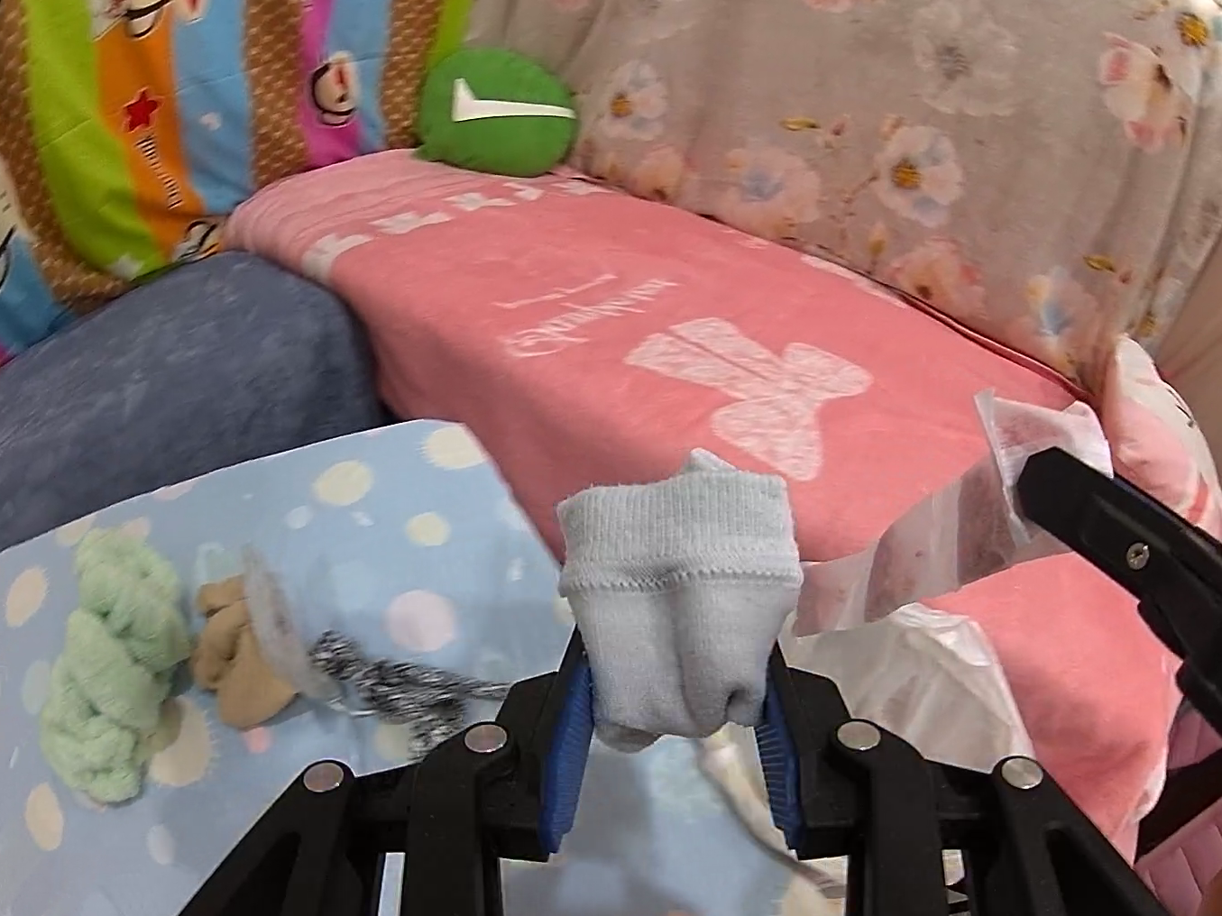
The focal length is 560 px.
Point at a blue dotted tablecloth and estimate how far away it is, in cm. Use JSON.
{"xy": [381, 535], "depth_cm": 36.2}
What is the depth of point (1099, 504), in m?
0.088
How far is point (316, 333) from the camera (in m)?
0.582
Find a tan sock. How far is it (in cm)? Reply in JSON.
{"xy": [232, 652], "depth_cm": 23.5}
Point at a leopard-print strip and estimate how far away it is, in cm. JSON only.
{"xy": [399, 683], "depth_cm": 26.8}
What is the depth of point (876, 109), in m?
0.717
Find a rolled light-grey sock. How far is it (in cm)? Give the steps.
Pixel: (680, 598)
Opposite edges: (659, 480), (720, 728)
Apparent span = √((720 − 659)² + (728 − 480)²) = 255 px
Actual span ≈ 4.8 cm
Distance = focal length × actual span ÷ apparent span = 560 × 4.8 ÷ 255 = 10.5 cm
